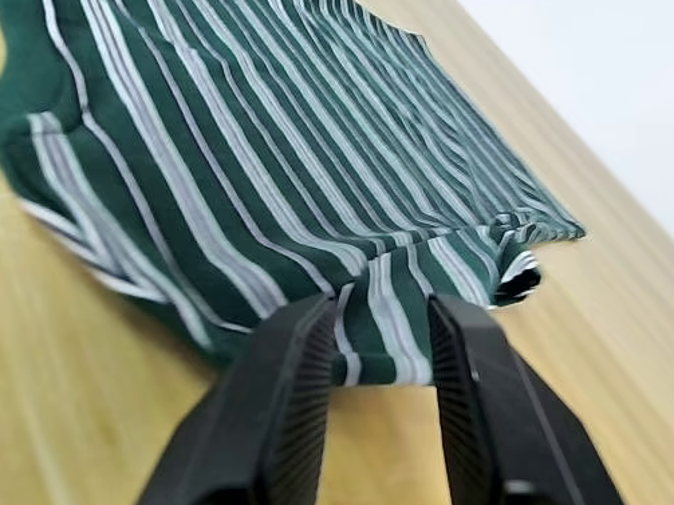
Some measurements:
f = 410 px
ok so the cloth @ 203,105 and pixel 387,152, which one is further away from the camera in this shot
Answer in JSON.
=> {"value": "pixel 387,152"}
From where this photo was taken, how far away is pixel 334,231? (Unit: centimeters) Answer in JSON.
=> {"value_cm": 19.5}
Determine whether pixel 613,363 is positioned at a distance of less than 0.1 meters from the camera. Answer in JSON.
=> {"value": false}
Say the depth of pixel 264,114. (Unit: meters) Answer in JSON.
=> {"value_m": 0.222}
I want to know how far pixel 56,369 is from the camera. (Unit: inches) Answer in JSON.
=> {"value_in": 4.4}
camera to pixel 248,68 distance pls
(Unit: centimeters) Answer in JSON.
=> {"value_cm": 24.3}
